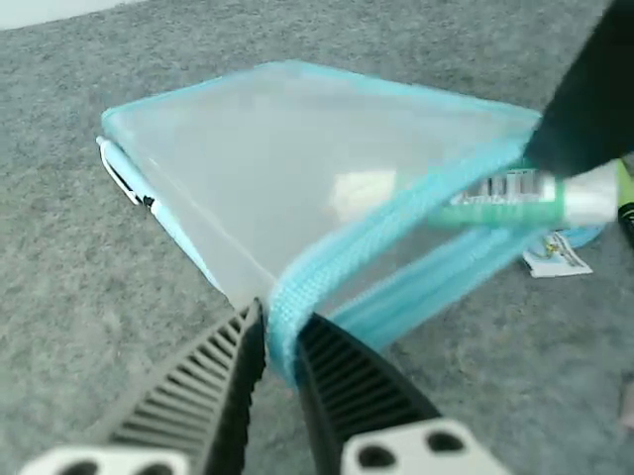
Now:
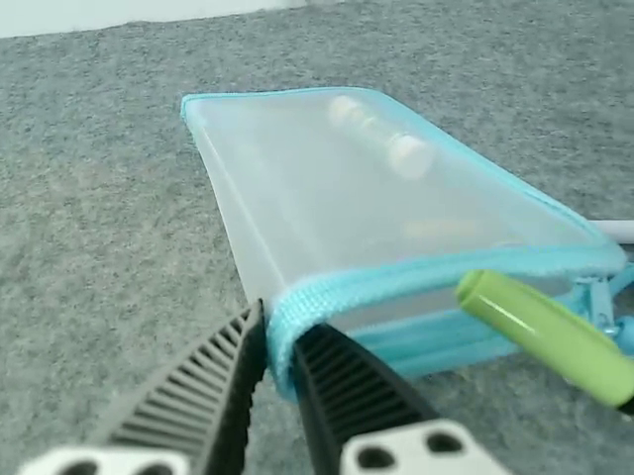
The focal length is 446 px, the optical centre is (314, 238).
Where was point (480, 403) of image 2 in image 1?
hidden
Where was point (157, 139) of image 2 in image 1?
[16, 155]
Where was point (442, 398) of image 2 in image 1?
hidden
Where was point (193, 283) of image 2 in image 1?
[69, 301]
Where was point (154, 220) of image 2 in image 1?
[19, 242]
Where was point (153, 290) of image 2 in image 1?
[25, 317]
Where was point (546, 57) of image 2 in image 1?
[408, 22]
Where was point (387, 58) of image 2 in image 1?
[256, 40]
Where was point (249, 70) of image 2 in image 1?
[112, 70]
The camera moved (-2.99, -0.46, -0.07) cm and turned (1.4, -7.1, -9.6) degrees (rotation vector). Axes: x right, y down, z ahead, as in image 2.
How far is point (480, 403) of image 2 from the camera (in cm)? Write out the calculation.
Same point in image 1: hidden, so can't triangulate
Depth by eye ≈ 17.8 cm
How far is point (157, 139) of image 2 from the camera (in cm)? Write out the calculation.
Same point in image 1: (16, 155)
Lens distortion: small
Corrected for the turn = (16, 155) rotated by (-1.4, 7.1, 9.6) degrees = (107, 131)
Disparity in x = 107 - 157 = -50 px
Pixels from centre = 107 - 314 = -207 px
Depth = (focal length × move right - pixels from centre × move ahead) / disparity = (446 × (-2.99) - (-207) × (-0.07)) / (-50) = (-1333.54 - 14.49) / (-50) = -1348.03 / (-50) = 27.0 cm
